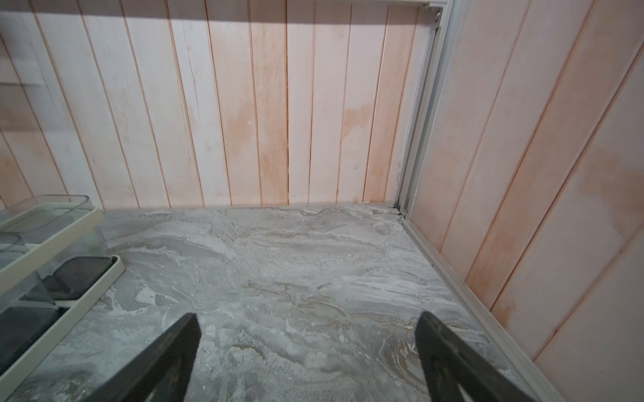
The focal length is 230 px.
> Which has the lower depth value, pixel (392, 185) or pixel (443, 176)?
pixel (443, 176)
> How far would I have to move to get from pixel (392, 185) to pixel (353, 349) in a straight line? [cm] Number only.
37.2
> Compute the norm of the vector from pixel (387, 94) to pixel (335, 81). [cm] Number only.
10.8
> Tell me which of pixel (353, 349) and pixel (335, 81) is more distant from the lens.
pixel (335, 81)
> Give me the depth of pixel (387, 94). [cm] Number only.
45.4
